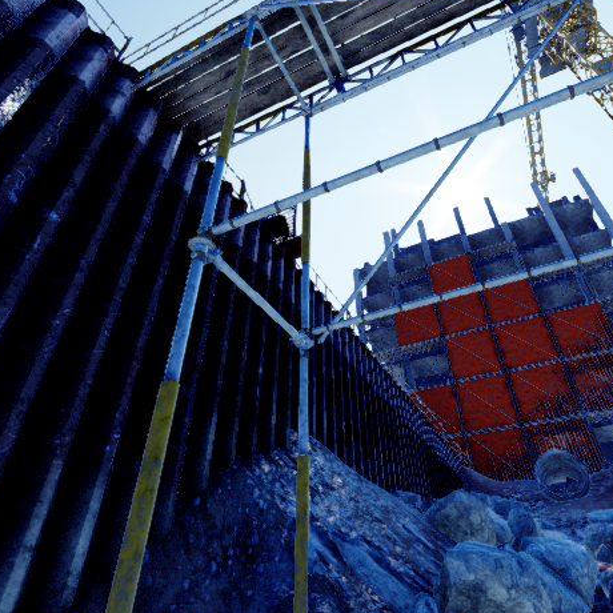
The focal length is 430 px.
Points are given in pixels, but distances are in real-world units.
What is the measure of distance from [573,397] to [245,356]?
32053mm

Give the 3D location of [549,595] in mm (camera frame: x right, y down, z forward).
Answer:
(3435, 4010, 6305)

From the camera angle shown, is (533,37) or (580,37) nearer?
(580,37)

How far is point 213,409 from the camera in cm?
608

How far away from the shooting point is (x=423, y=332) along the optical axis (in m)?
37.3

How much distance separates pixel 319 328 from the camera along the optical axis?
13.1ft

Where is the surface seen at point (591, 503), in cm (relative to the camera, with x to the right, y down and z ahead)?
(1144, 777, 1752)

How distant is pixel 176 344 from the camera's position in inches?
96.4

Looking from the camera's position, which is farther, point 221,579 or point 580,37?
point 580,37

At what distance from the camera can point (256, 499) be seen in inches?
223

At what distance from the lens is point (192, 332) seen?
6197mm

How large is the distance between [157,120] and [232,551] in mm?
6127

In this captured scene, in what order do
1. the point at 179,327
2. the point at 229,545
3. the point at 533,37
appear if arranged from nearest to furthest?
the point at 179,327 → the point at 229,545 → the point at 533,37

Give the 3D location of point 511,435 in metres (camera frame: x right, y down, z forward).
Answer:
(14.31, 8.79, 30.19)

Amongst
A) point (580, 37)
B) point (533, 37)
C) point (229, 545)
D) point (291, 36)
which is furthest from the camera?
point (533, 37)

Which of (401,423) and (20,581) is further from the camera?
(401,423)

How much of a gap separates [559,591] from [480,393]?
2784cm

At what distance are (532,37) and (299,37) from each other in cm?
4265

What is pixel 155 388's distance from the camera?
5282 mm

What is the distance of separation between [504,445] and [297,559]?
31.3 meters

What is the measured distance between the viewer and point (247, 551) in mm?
4998

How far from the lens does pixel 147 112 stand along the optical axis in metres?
6.34

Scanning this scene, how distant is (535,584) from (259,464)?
3.64m
